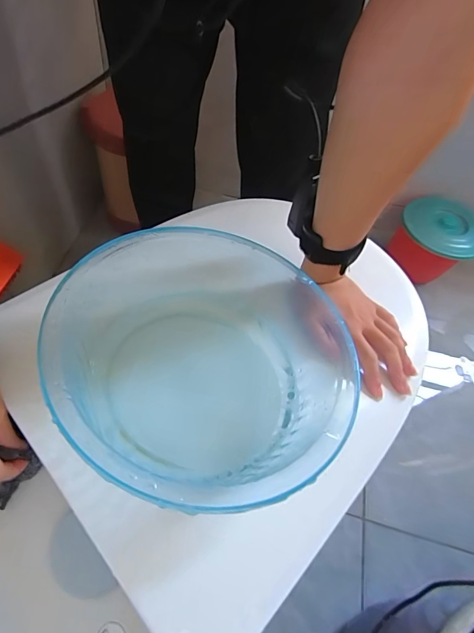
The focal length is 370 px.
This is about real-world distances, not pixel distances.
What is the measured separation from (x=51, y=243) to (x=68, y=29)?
438 mm

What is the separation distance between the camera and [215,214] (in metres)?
0.500

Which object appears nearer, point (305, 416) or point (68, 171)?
point (305, 416)

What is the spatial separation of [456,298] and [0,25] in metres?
1.277

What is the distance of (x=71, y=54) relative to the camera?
697 millimetres

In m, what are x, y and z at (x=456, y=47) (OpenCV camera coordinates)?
(0.107, -0.135, 0.202)

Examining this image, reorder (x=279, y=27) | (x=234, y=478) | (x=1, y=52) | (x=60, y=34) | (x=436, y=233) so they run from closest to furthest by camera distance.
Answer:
1. (x=234, y=478)
2. (x=279, y=27)
3. (x=1, y=52)
4. (x=60, y=34)
5. (x=436, y=233)

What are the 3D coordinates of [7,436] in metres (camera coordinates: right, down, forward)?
(-0.198, 0.103, 0.292)

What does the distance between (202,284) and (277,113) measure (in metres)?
0.282

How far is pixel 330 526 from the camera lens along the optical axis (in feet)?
1.058

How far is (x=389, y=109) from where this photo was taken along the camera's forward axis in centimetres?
23.3

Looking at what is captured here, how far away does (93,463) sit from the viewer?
0.206 m

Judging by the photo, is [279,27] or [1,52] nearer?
[279,27]

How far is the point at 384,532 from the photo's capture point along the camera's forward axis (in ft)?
2.488

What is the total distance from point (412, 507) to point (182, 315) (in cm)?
76.0

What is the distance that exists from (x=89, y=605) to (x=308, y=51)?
611 millimetres

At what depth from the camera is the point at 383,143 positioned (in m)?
0.253

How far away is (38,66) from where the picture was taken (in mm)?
622

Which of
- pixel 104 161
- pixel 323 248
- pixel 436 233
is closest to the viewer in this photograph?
pixel 323 248

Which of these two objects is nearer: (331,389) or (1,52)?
(331,389)

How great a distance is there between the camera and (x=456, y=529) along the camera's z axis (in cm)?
83.1

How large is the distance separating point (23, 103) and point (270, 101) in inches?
18.12

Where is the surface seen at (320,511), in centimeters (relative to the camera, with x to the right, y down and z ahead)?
(6.5, 16.4, 33.0)
